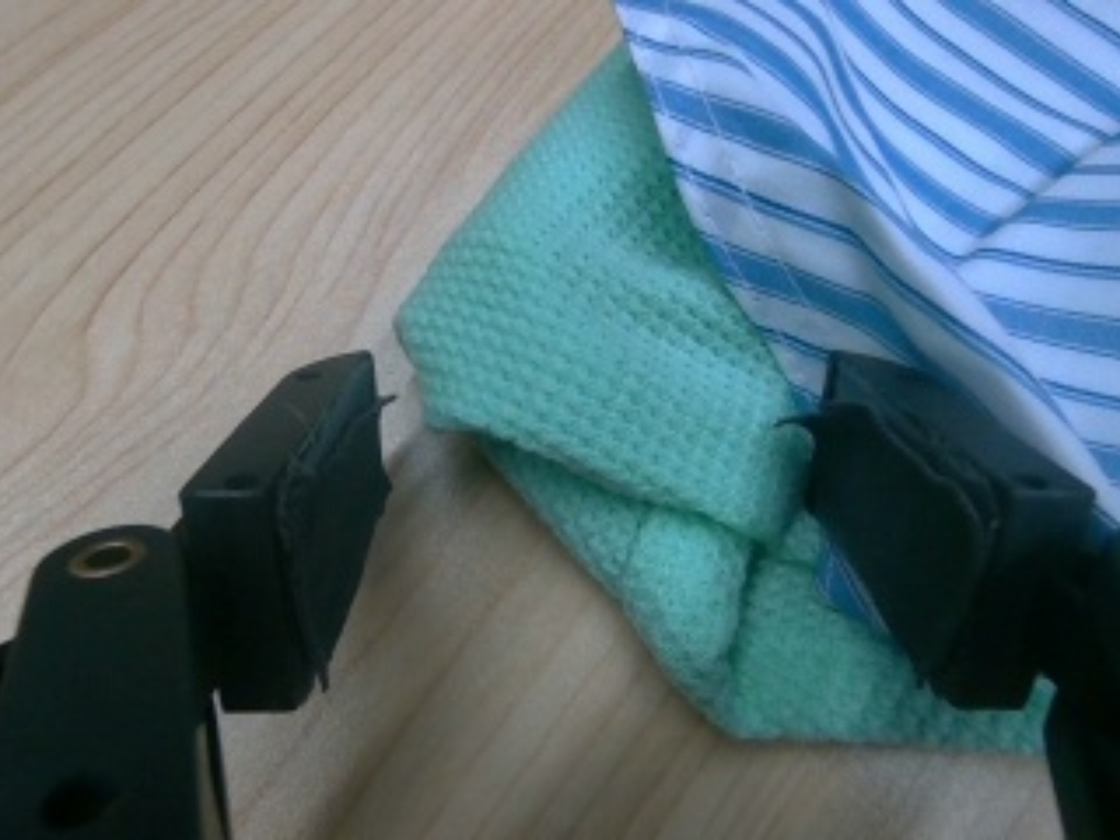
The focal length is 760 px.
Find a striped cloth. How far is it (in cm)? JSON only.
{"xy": [1009, 194], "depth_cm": 11.0}
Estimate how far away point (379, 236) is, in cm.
12.5
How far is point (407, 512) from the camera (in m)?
0.107
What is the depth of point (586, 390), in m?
0.086
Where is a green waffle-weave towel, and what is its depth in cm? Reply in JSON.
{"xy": [593, 369], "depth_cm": 8.7}
